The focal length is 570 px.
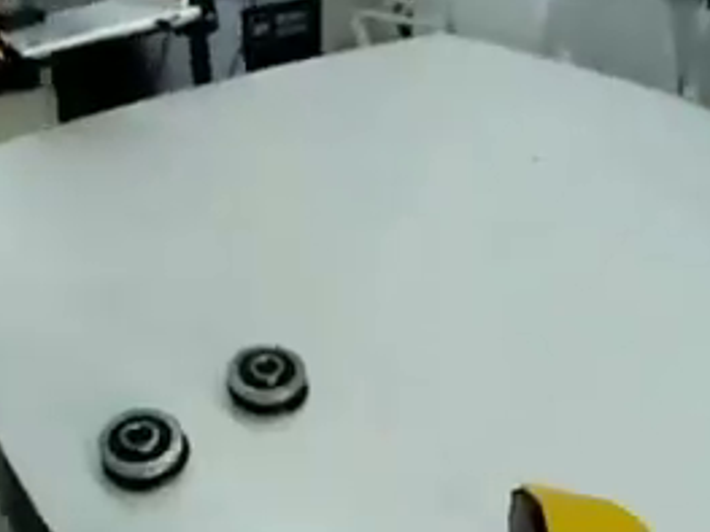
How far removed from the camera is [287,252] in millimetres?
382

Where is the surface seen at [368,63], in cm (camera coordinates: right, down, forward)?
(2.7, -27.3, 75.3)

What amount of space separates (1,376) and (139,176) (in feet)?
0.79

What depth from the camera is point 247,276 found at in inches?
14.10

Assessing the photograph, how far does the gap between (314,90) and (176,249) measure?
0.35m

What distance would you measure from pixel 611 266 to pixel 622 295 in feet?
0.11

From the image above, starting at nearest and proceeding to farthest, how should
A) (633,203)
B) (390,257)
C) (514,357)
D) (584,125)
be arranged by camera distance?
1. (514,357)
2. (390,257)
3. (633,203)
4. (584,125)

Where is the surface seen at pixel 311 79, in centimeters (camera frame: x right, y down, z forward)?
(-4.8, -22.9, 68.2)

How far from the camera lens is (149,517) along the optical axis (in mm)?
219

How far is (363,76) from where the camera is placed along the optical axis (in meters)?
0.70

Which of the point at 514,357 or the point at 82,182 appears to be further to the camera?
the point at 82,182

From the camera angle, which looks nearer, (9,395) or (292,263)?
(9,395)

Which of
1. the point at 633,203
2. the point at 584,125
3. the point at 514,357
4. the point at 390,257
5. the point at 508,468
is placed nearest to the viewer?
the point at 508,468

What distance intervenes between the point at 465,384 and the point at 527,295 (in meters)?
0.09

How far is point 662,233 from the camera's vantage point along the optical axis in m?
0.43

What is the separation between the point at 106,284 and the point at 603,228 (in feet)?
1.22

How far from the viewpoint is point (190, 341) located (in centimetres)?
30.8

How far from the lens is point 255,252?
382 mm

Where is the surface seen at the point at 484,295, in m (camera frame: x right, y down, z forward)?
(0.083, 0.020, 0.359)

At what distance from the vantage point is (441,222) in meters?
0.42

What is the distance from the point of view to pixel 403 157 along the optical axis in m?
0.51

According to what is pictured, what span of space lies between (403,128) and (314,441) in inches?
14.98

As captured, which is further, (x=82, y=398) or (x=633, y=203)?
(x=633, y=203)
